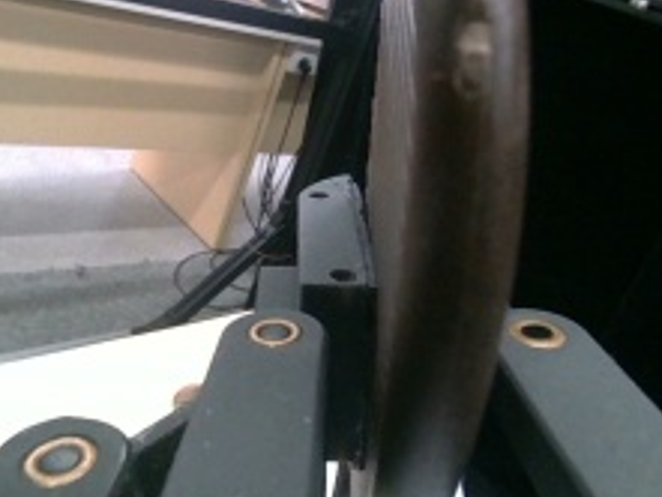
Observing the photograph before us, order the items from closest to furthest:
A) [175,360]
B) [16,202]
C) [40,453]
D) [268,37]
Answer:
[40,453] < [175,360] < [268,37] < [16,202]

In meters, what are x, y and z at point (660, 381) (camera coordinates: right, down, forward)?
(0.572, 0.231, 1.165)

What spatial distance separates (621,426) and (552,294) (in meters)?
1.27

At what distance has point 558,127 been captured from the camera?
3.996 feet

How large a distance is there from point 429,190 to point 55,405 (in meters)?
0.40

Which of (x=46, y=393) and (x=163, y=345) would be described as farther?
(x=163, y=345)

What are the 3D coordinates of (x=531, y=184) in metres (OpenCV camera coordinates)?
(0.384, -0.125, 1.266)

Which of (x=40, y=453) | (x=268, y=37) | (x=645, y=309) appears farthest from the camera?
(x=268, y=37)

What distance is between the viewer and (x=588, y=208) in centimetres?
120.1

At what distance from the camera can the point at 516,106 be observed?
55 millimetres

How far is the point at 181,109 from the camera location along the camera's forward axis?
5.482 feet

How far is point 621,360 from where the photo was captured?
3.955 feet

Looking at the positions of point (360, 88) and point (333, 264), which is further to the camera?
point (360, 88)

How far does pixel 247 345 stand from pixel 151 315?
1600 millimetres

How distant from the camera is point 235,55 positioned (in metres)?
1.68

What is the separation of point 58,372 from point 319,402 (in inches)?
15.95

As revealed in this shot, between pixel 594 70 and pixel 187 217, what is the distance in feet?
4.29

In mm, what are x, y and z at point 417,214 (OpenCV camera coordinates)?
(8, -3, 60)

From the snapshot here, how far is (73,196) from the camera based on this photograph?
197.9 centimetres

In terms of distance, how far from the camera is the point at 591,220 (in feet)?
3.94

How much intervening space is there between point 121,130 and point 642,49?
3.800 feet

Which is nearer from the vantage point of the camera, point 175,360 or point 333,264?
point 333,264

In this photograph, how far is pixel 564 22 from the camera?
1178 mm
